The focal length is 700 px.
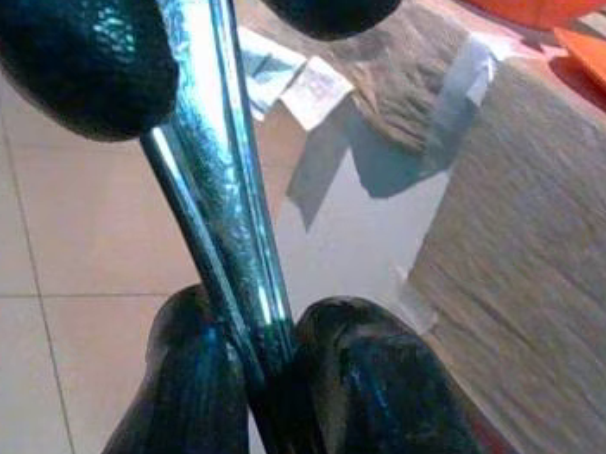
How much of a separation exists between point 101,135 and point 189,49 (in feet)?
0.065

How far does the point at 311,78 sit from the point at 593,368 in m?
0.346

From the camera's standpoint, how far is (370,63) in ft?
1.927

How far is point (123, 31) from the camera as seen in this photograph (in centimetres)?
6.3

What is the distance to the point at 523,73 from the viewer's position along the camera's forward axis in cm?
45.9

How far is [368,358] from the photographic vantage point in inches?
3.00

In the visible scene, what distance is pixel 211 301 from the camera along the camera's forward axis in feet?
0.292

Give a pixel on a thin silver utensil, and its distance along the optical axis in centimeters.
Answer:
(218,187), 8.5 centimeters

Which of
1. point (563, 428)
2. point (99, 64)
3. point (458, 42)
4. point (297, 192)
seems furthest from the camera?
point (297, 192)

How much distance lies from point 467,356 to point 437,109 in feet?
0.569

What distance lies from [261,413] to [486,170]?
40.6cm

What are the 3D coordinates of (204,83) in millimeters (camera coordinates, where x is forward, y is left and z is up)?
(83, 12, 17)

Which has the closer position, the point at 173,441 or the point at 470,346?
the point at 173,441

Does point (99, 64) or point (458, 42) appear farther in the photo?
point (458, 42)

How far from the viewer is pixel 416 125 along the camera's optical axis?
1.735 ft

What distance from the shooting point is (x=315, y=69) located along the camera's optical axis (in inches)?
24.77

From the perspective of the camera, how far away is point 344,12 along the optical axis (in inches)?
2.95

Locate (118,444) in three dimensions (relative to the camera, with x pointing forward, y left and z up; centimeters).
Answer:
(6.7, 1.8, -2.2)
